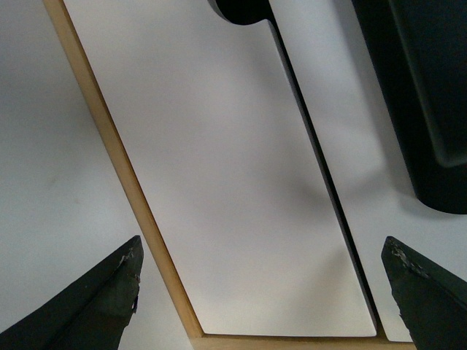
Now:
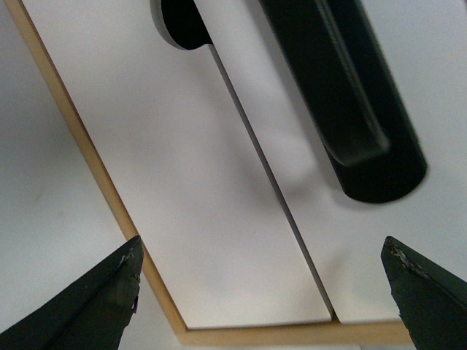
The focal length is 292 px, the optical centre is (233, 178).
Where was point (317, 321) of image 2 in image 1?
[360, 337]
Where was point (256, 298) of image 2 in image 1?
[290, 307]
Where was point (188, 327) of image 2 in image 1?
[205, 331]
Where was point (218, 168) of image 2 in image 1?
[263, 162]
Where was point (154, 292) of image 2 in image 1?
[170, 293]
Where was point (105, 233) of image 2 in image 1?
[122, 226]
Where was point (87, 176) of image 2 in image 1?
[106, 162]
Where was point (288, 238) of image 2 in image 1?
[338, 245]
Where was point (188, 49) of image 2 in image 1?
[241, 25]
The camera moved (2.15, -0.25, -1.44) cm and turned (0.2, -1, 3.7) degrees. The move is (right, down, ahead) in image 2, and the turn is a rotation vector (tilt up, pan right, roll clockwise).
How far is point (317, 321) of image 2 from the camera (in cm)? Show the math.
Match in image 1: (360, 337)
Lens distortion: small
Corrected for the turn = (360, 337) rotated by (-0.2, 1, -3.7) degrees = (377, 331)
Disparity in x = 377 - 317 = 60 px
Pixels from centre = 377 - 233 = 144 px
Depth = (focal length · move right - pixels from centre · move ahead) / disparity = (292 · 2.15 - 144 · (-1.44)) / 60 = (627.8 - (-207.36)) / 60 = 835.16 / 60 = 13.9 cm
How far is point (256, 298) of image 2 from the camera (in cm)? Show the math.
Match in image 1: (290, 307)
Lens distortion: small
Corrected for the turn = (290, 307) rotated by (-0.2, 1, -3.7) degrees = (304, 305)
Disparity in x = 304 - 256 = 48 px
Pixels from centre = 304 - 233 = 71 px
Depth = (focal length · move right - pixels from centre · move ahead) / disparity = (292 · 2.15 - 71 · (-1.44)) / 48 = (627.8 - (-102.24)) / 48 = 730.04 / 48 = 15.2 cm
